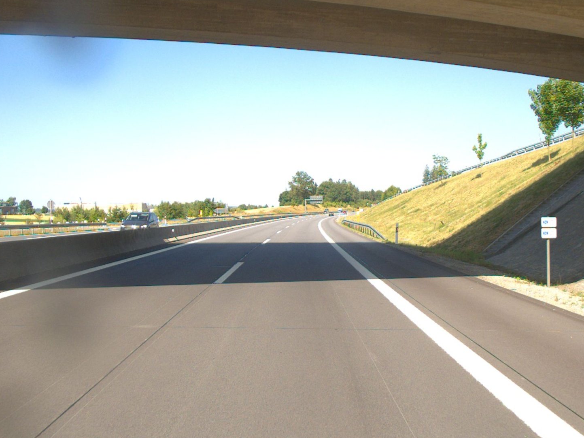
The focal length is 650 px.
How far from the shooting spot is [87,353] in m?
7.15

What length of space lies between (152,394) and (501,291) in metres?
9.48

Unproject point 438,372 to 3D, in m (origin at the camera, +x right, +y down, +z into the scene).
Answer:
(1.43, 1.43, 6.37)

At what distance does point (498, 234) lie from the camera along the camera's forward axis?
30154 mm

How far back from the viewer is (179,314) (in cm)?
991

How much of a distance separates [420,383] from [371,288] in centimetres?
760

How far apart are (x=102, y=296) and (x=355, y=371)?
6.84 metres

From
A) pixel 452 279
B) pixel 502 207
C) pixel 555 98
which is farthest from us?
pixel 555 98

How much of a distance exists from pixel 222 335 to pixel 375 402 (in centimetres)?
325

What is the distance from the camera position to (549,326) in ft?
29.9

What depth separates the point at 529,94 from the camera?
57026 mm

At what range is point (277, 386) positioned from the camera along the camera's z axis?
5.84 metres

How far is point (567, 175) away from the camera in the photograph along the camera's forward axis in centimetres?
3158

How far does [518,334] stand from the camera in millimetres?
8478

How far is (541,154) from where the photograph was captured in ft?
216

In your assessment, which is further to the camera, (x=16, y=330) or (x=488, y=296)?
(x=488, y=296)

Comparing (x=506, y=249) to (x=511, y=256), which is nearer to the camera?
(x=511, y=256)

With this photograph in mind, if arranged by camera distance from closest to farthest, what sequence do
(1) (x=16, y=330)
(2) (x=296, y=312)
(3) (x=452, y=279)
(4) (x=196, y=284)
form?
1. (1) (x=16, y=330)
2. (2) (x=296, y=312)
3. (4) (x=196, y=284)
4. (3) (x=452, y=279)

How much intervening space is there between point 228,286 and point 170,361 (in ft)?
22.4

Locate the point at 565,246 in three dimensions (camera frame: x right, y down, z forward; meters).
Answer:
(9.52, 0.92, 22.52)

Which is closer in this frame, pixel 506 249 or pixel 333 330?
pixel 333 330

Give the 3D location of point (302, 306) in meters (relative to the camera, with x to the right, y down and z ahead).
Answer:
(0.19, 1.40, 10.92)

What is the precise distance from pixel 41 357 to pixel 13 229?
1753 inches
